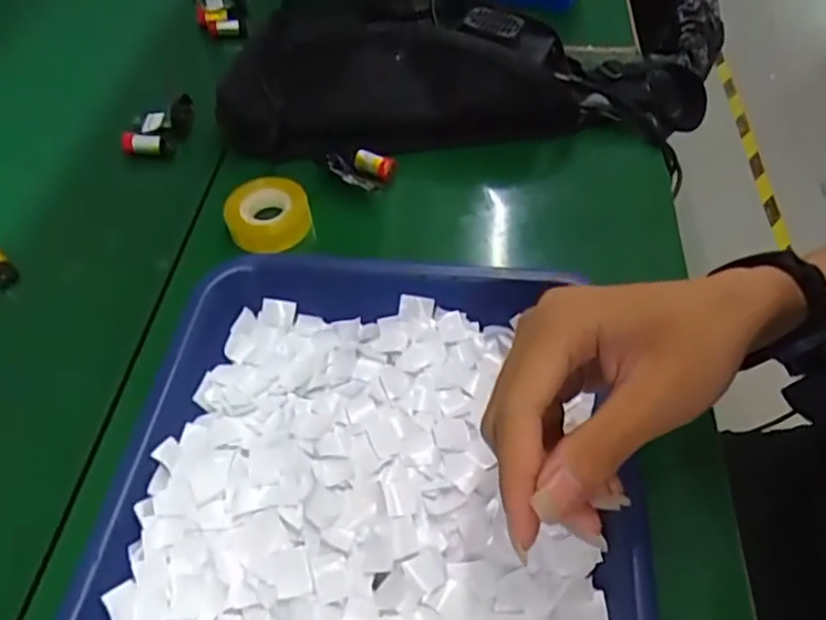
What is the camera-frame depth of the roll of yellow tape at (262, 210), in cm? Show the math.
Opposite edges: (223, 216), (312, 216)
True size across the line of sight ≈ 6.2 cm
Apparent size = 312 - 223 = 89 px
Focal length ≈ 630 px
Depth = focal length × true size / apparent size = 630 × 6.2 / 89 = 43.9 cm
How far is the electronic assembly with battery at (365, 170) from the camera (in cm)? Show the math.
Opposite edges: (325, 157), (392, 177)
True size across the line of sight ≈ 5.1 cm
Apparent size = √((392 - 325)² + (177 - 157)²) = 70 px
Depth = focal length × true size / apparent size = 630 × 5.1 / 70 = 45.9 cm
